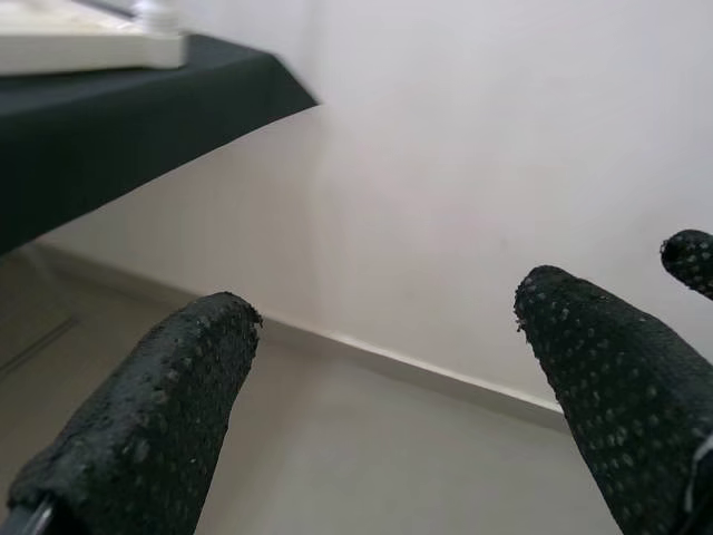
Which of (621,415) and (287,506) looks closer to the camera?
(621,415)

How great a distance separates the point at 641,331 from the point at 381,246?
76.4 centimetres

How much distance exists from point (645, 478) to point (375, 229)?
30.03 inches

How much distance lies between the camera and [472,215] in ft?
2.54

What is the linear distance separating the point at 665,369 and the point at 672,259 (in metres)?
0.12

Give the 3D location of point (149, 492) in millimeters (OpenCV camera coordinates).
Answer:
(-28, 30, 59)

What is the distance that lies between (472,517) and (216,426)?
897mm

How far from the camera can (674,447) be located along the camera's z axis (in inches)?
2.30

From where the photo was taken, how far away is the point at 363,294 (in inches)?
35.51

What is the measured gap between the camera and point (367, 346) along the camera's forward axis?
980 millimetres

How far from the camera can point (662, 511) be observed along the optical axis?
0.197ft

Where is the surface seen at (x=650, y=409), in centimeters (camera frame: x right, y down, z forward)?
(4.1, 2.0, 6.3)

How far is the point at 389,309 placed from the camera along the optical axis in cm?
90.9

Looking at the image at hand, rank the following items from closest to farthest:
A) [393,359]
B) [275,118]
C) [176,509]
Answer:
[176,509] < [275,118] < [393,359]

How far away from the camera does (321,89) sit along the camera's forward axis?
0.70 metres

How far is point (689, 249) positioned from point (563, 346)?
3.99 inches

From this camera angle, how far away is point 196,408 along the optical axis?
0.232 ft

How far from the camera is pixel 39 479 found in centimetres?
5.5

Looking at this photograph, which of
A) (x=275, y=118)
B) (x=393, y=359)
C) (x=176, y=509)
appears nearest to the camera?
(x=176, y=509)

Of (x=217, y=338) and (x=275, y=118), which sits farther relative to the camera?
(x=275, y=118)

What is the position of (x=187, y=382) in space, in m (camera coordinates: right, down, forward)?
(-0.026, 0.018, 0.069)

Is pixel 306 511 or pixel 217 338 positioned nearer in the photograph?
pixel 217 338
